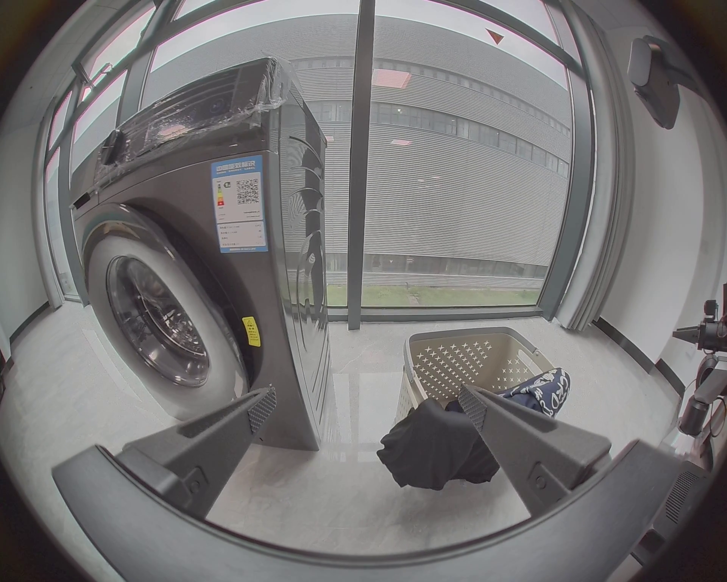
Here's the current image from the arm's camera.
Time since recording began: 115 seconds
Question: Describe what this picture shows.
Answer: A front-loading washing machine stands on a pale, shiny floor beside a basket with dark cloth in it, in front of large windows facing another building.

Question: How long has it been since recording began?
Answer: 115 seconds

Question: Tell me which of the blue-and-white paper label at (x=238, y=202) and the dark grey metal washing machine at (x=304, y=251) sits nearer to the lens.
Answer: blue-and-white paper label

Question: The spot at (x=279, y=207) and the spot at (x=347, y=387): which of them is farther from the lens?
Answer: spot at (x=347, y=387)

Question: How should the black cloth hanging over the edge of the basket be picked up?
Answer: Pinch a fold and lift gently.

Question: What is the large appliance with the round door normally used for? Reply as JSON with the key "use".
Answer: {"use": "washing clothes"}

Question: Compare the depth of the small yellow sticker at (x=250, y=330) and the spot at (x=493, y=330); which is closer to the camera?
Answer: small yellow sticker at (x=250, y=330)

